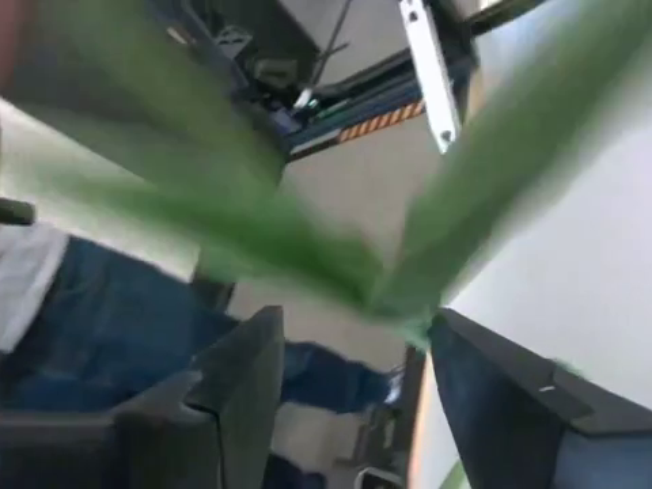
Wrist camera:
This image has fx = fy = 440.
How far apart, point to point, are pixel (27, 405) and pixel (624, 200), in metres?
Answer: Just about 0.68 meters.
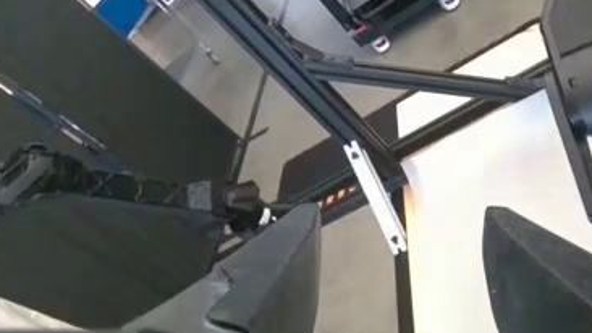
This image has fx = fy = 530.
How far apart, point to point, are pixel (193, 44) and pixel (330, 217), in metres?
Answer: Just about 3.38 meters.
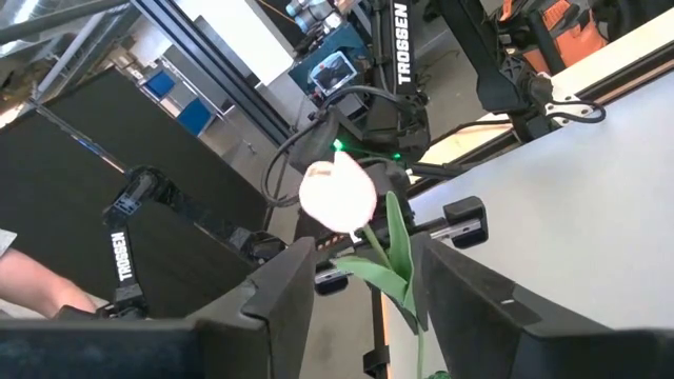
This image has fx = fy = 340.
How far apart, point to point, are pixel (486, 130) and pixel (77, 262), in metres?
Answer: Just about 2.03 meters.
